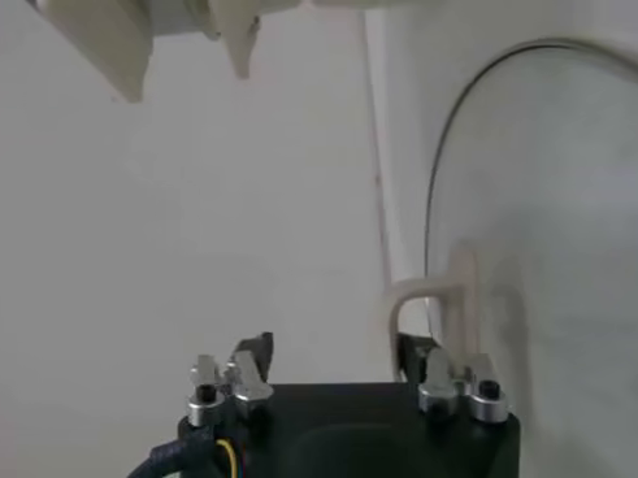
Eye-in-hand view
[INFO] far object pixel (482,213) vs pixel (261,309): pixel (261,309)
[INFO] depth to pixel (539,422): 21.3 cm
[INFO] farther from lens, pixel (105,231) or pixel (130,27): pixel (105,231)
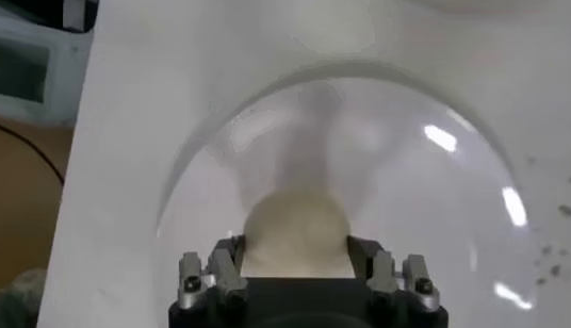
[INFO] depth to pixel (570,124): 32.2 cm
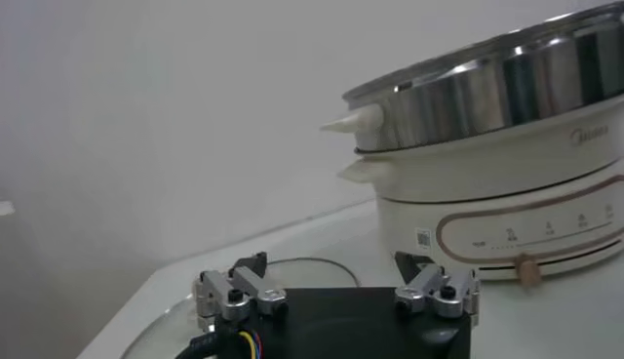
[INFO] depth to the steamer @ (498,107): 25.6 cm
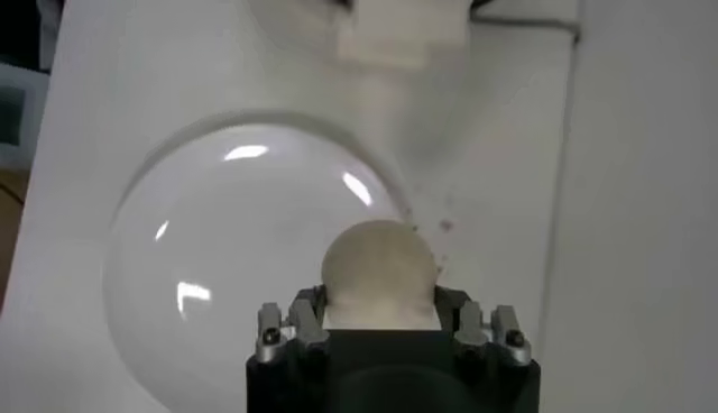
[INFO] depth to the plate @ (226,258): 39.4 cm
